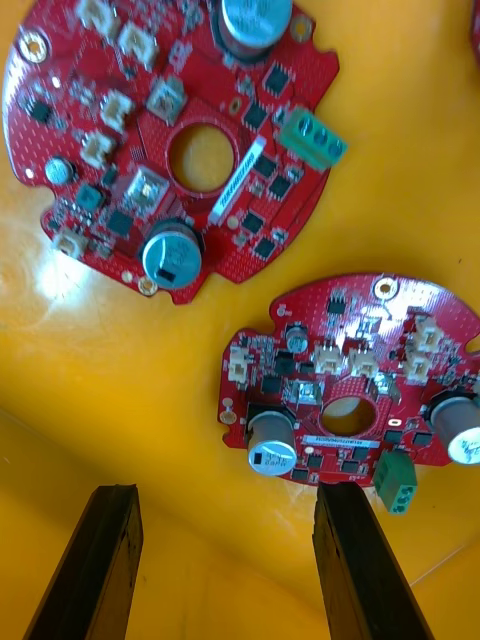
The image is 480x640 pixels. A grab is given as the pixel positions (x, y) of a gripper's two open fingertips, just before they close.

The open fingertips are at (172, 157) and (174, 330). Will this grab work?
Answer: Yes

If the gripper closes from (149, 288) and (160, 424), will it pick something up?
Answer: No

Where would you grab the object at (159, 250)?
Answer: [[107, 241], [233, 260]]

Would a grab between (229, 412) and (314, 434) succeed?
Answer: Yes

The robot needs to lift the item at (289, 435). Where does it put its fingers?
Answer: [[215, 434], [324, 429]]

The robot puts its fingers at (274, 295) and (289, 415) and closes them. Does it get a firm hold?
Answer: No

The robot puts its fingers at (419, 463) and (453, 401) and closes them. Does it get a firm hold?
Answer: No

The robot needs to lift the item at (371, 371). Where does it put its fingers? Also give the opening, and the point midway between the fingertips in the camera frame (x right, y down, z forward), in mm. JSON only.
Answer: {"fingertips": [[333, 392], [352, 318]], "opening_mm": 28, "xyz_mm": [36, 15, 125]}

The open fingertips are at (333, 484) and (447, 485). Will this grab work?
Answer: Yes

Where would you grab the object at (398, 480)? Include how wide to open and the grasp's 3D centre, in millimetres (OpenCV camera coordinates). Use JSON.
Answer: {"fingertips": [[350, 474], [433, 477]], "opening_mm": 31, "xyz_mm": [61, 62, 147]}

